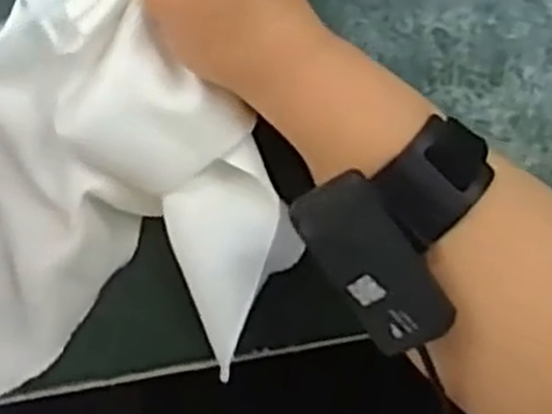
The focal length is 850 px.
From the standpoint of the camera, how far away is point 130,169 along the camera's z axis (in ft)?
1.185

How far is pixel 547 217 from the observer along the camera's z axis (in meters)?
0.356

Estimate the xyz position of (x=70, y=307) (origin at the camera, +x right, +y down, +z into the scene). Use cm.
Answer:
(-9.3, 4.4, 38.4)

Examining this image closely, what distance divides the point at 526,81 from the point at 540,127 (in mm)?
24

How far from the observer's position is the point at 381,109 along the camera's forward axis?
0.346 m

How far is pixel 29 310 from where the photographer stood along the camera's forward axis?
38.0 cm

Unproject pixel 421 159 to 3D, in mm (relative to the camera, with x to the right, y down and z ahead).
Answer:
(56, -20, 340)

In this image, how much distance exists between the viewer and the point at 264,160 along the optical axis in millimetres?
377

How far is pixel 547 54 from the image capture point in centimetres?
42.5

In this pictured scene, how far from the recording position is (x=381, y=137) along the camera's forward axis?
13.41 inches

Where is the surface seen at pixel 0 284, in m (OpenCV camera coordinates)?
(-0.126, 0.034, 0.386)

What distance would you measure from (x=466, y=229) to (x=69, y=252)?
166 millimetres

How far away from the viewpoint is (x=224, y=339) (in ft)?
1.253

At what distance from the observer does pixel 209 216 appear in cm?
37.2
